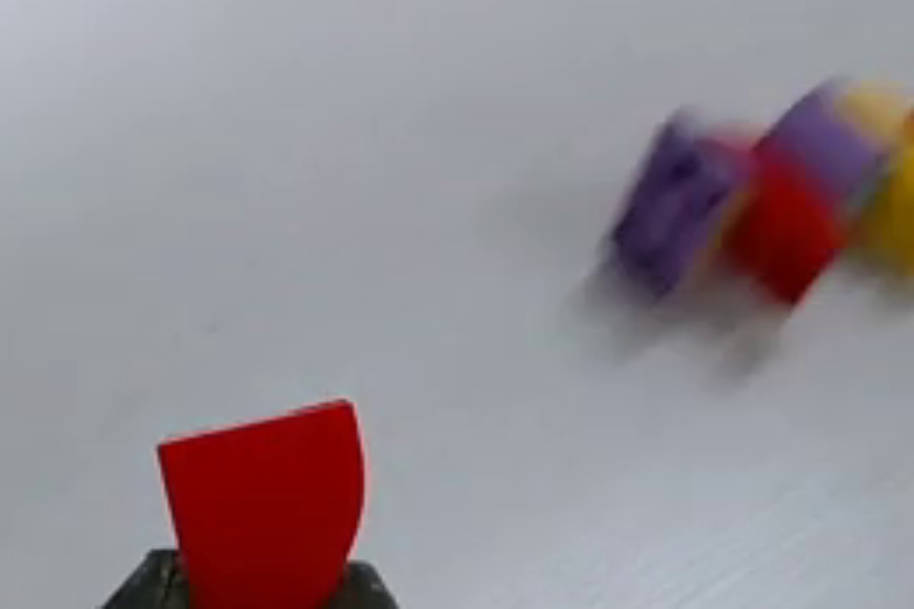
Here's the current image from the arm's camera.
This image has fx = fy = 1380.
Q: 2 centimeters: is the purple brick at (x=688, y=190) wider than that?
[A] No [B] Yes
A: [B]
